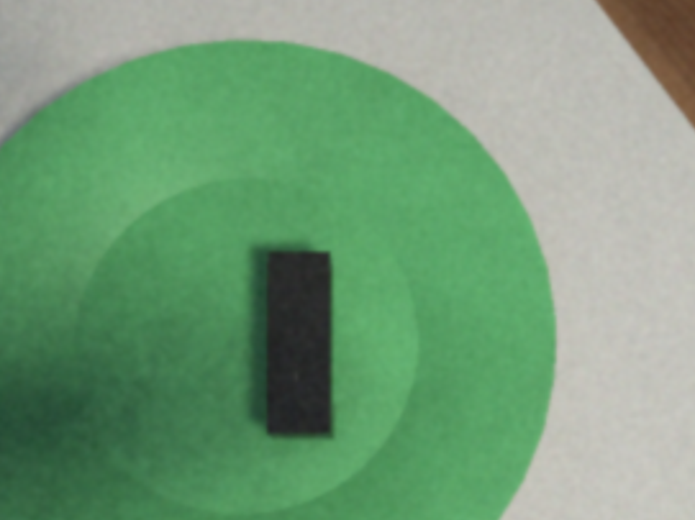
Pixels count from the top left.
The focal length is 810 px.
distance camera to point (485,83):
28 centimeters.
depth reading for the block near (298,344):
23 centimeters.
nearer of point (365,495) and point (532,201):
Point (365,495).
